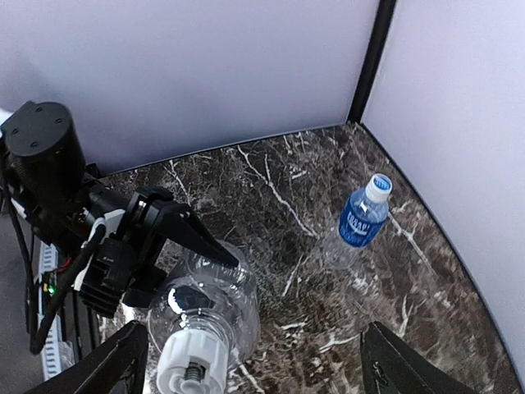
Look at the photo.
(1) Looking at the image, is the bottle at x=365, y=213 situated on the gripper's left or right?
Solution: Right, no doubt.
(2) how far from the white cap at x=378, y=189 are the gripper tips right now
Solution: Roughly 286 mm.
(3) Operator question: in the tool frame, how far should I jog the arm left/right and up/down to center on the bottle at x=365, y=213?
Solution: To line the gripper up with the bottle at x=365, y=213 in its own frame, it should move 147 mm to the right and 84 mm down.
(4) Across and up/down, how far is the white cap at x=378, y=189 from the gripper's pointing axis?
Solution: Aligning the claw with the white cap at x=378, y=189 in the gripper's frame takes 153 mm to the right and 44 mm down.
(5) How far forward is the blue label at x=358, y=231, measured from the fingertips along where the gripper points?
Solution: Estimated 253 mm.
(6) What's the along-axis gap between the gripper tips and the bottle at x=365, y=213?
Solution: Approx. 250 mm.
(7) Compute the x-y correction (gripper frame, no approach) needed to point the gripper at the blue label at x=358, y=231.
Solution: It's 143 mm to the right and 116 mm down in the gripper's frame.
